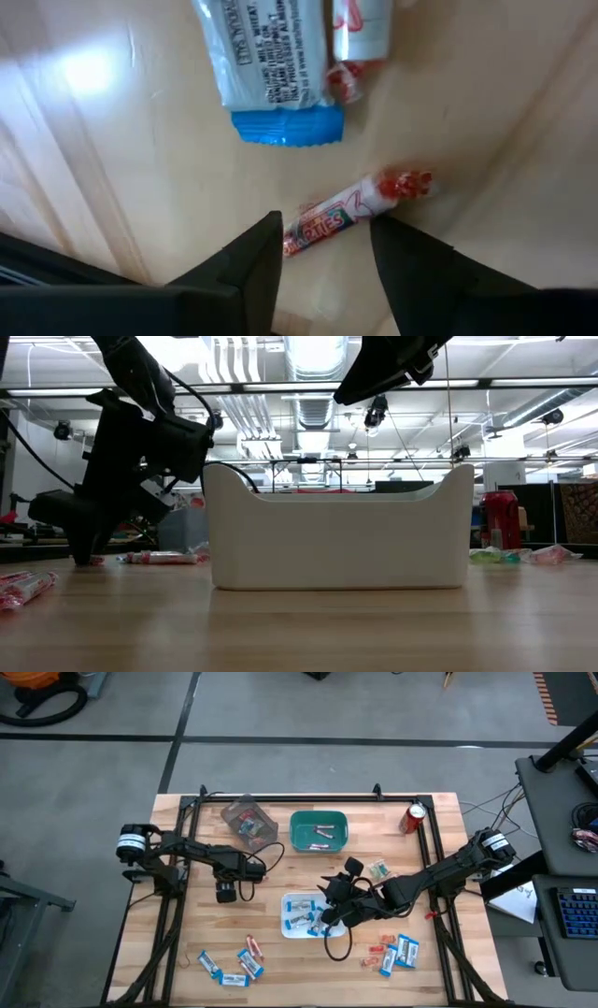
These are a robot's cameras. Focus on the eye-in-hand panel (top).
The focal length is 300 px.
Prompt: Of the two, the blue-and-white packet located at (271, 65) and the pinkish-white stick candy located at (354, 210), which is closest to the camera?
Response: The blue-and-white packet, by the look of it.

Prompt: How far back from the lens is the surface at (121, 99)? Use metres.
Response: Roughly 0.102 m from the viewpoint.

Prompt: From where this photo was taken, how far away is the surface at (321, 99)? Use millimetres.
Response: About 72 mm from the camera.

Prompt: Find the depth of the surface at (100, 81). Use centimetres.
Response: About 10.0 cm from the camera.

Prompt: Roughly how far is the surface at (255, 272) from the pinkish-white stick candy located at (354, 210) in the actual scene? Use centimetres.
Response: 4.5 cm

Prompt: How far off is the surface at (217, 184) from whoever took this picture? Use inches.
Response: The depth is 4.5 in.

